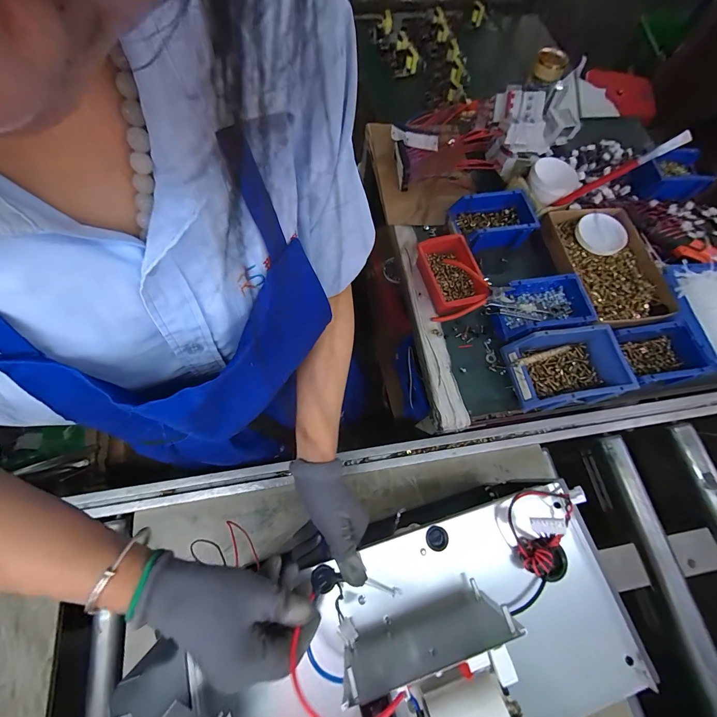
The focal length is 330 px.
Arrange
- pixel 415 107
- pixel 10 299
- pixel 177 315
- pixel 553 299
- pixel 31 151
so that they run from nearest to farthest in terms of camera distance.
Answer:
pixel 31 151, pixel 10 299, pixel 177 315, pixel 553 299, pixel 415 107

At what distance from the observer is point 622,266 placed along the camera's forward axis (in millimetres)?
672

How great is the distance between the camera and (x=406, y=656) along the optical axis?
1.054ft

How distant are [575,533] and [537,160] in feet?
2.453

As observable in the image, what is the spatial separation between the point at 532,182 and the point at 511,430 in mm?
519

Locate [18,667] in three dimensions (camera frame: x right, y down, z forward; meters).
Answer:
(-0.473, 0.430, 0.456)

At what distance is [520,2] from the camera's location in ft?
3.982

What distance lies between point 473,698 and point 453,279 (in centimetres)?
58.8

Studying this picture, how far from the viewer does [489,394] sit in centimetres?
59.9

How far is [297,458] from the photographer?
14.93 inches

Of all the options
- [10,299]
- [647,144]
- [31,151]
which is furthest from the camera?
[647,144]

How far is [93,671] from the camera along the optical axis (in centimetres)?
46.9

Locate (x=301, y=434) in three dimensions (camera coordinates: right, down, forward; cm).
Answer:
(-6.6, 8.9, 38.4)

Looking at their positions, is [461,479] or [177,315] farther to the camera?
[461,479]

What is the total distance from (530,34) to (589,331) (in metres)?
1.279

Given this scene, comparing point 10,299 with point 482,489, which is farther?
point 482,489

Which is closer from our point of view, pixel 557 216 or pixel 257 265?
pixel 257 265

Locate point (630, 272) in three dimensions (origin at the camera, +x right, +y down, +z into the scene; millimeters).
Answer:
(550, -174, 662)

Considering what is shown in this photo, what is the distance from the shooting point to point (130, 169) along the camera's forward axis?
0.165 meters

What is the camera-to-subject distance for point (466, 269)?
2.124ft

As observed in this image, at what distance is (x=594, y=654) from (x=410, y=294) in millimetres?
570

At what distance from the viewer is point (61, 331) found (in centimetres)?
19.2

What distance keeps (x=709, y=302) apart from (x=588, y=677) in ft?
2.146
